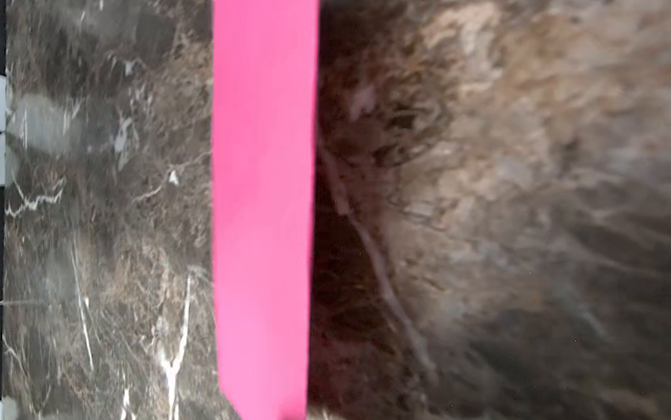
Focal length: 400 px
depth reading for the spot at pixel (5, 401) (centimeters) = 47.6
the spot at pixel (501, 417) camera distance (centimeters) = 8.1
the spot at pixel (474, 59) distance to camera (centimeters) = 8.6
excess range of the spot at pixel (76, 198) relative to the spot at pixel (321, 411) (centimeters) = 15.1
depth reading for the spot at pixel (193, 331) (centimeters) = 15.7
the spot at pixel (391, 156) distance from viewpoint (centimeters) = 9.8
line length the spot at pixel (193, 331) to the spot at pixel (76, 198) (centimeters) = 17.1
the spot at pixel (391, 156) distance from the spot at pixel (474, 59) (centimeters) = 2.5
